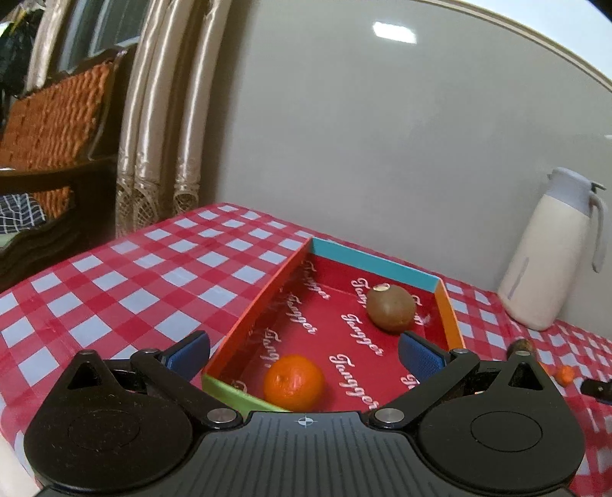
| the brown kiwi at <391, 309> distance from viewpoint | 26.9 centimeters |
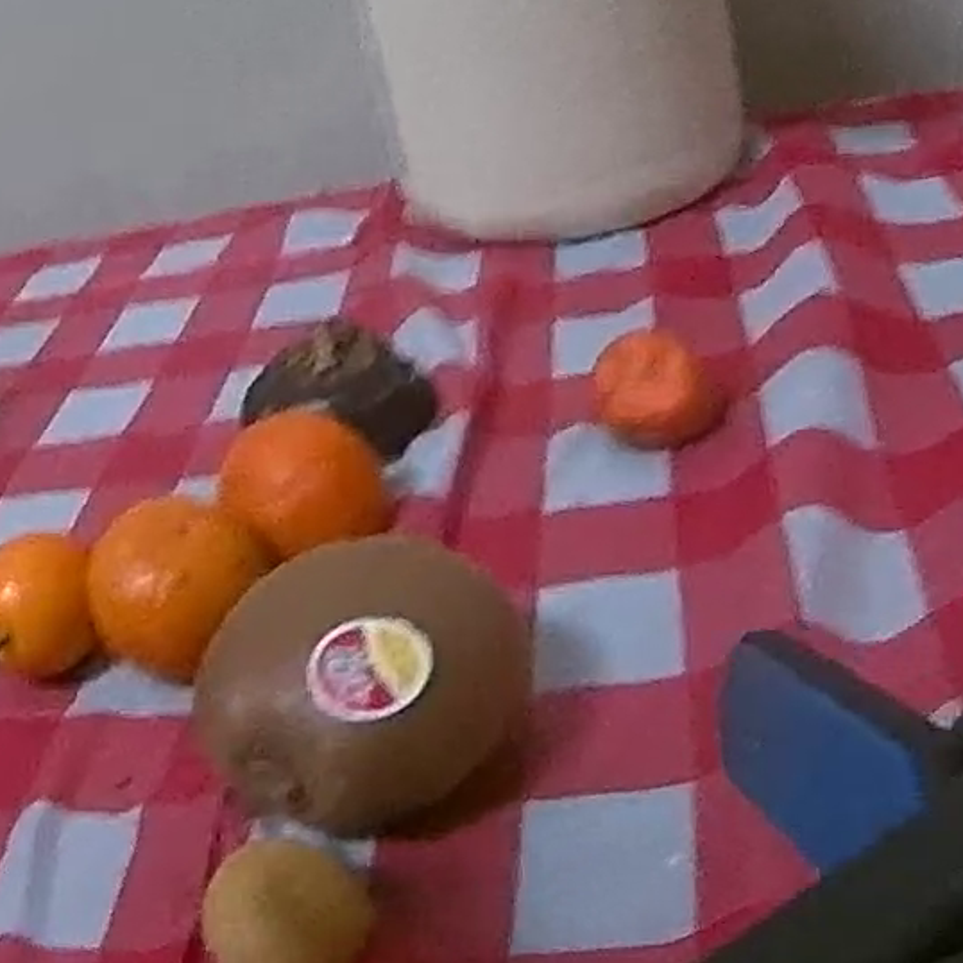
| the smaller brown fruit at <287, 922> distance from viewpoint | 18.2 centimeters |
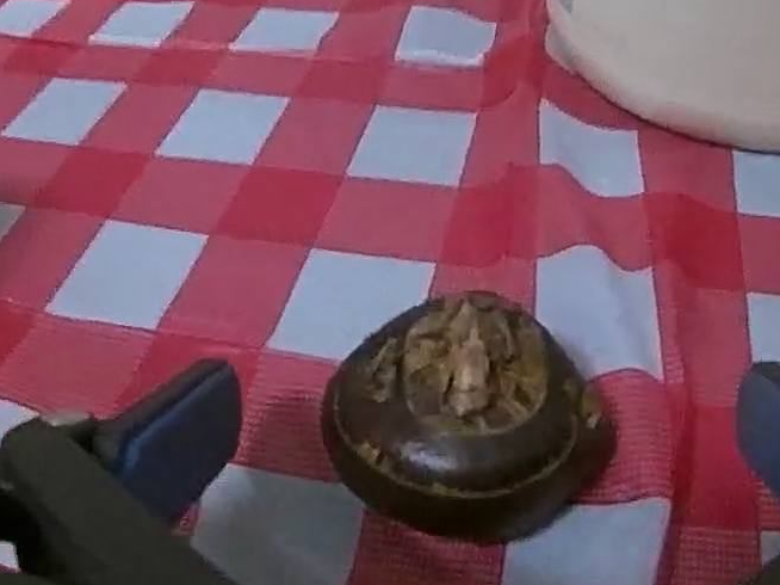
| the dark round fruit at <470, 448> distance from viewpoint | 13.0 centimeters |
